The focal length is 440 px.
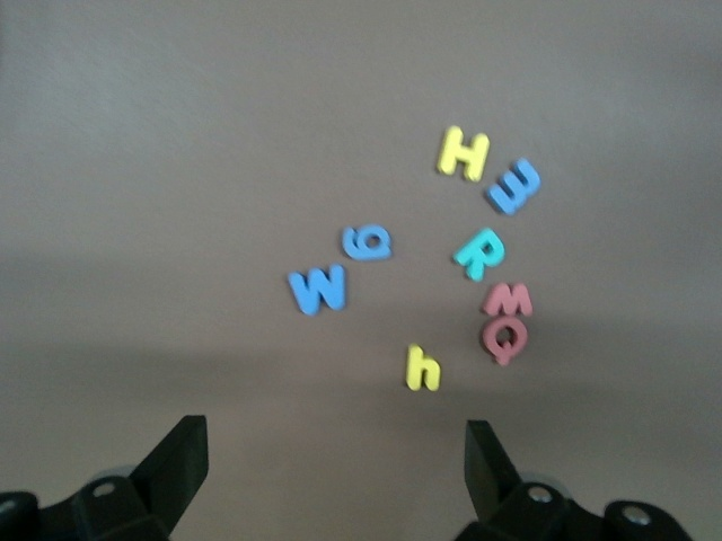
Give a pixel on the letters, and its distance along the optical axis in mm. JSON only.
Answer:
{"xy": [423, 366], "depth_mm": 331}

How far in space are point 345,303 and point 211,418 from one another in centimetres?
13.2

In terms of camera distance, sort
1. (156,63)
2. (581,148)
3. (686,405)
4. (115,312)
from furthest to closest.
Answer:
1. (686,405)
2. (581,148)
3. (115,312)
4. (156,63)

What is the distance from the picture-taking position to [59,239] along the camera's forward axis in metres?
0.292

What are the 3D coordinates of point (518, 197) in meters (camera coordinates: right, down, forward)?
(0.112, -0.057, 0.319)

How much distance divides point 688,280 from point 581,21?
22.1 centimetres

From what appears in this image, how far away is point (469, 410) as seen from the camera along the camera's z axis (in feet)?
1.147

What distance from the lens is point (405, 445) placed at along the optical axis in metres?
0.348

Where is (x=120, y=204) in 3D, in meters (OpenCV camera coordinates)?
(-0.165, -0.048, 0.293)

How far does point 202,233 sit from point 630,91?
1.085 ft

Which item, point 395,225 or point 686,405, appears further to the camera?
point 686,405

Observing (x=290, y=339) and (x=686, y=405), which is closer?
(x=290, y=339)

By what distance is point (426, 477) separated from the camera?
1.163 feet

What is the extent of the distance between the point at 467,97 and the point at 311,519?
34.5cm

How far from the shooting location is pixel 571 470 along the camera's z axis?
0.371m

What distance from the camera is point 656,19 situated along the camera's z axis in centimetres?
31.9

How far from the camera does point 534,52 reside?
31.1cm

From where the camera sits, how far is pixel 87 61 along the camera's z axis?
0.278m
